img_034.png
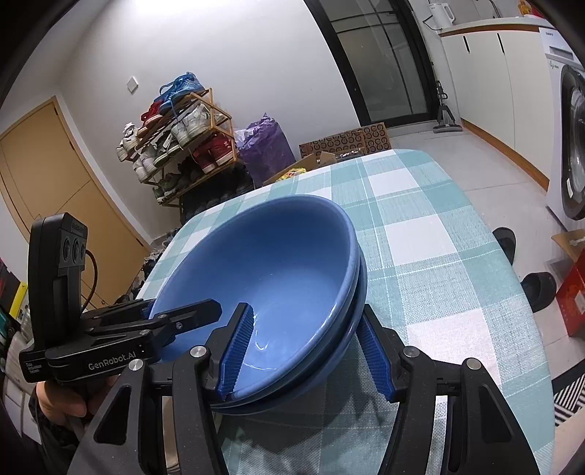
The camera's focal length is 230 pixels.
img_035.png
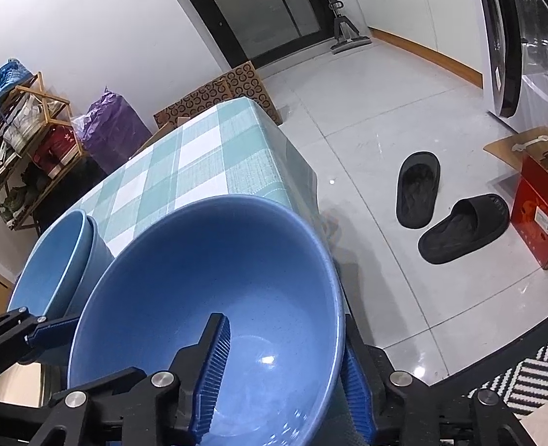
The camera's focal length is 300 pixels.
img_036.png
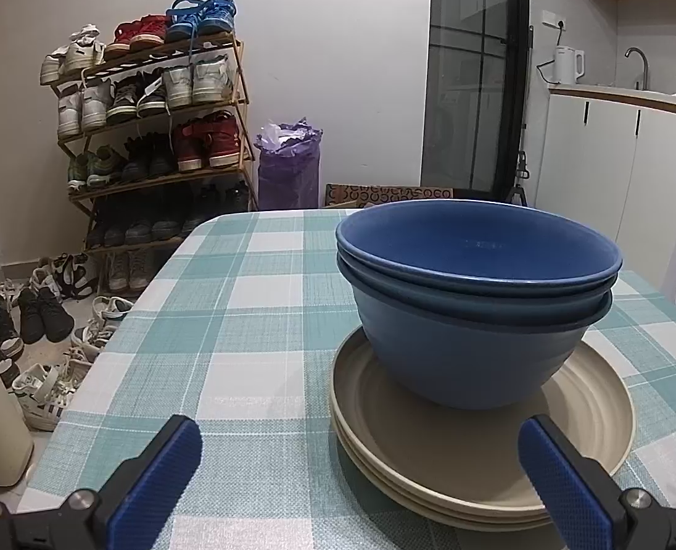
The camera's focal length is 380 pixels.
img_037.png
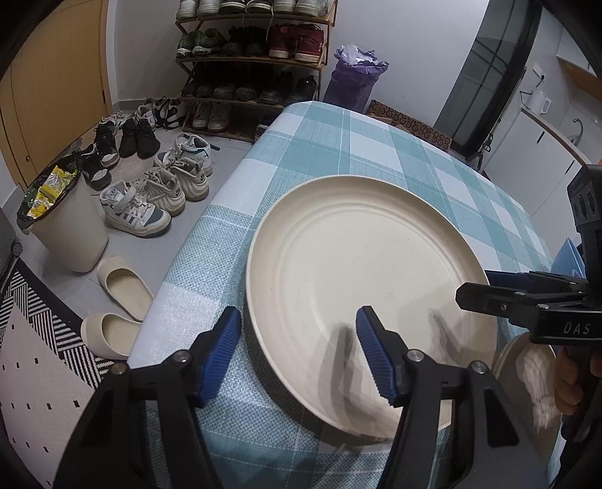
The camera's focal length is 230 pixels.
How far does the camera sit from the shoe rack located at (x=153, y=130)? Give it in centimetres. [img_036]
Approx. 115.6 centimeters
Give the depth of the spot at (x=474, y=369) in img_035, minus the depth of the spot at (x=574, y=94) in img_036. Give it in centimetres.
-113.3 centimeters
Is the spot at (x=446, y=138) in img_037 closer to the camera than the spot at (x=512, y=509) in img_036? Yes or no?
No
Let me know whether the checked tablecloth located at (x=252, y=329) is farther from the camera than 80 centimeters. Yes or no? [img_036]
No
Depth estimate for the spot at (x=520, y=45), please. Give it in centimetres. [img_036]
Approx. 168.6 centimeters
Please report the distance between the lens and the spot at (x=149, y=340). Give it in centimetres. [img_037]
Approx. 10.4 centimeters
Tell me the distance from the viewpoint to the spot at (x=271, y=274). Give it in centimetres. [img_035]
Approx. 17.2 centimeters
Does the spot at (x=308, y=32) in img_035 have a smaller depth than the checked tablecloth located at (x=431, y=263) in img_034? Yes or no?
No
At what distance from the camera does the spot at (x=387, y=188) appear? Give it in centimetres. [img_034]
Approx. 33.9 centimeters
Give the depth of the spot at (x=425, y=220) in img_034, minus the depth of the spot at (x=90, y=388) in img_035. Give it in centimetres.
15.0 centimeters
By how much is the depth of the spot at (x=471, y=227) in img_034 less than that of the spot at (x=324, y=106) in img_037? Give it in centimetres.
14.5 centimeters
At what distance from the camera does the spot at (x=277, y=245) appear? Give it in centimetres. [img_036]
Approx. 51.3 centimeters
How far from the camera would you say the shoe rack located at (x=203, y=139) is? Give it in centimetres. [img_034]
Approx. 98.1 centimeters
